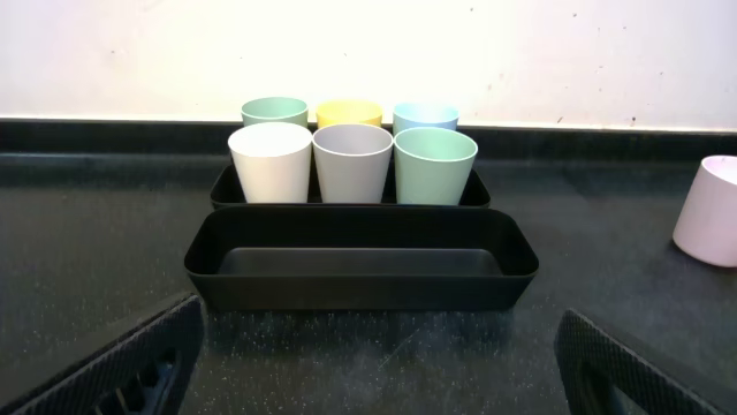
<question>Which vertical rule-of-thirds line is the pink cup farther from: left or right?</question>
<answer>left</answer>
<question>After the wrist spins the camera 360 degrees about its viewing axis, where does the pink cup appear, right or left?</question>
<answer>right</answer>
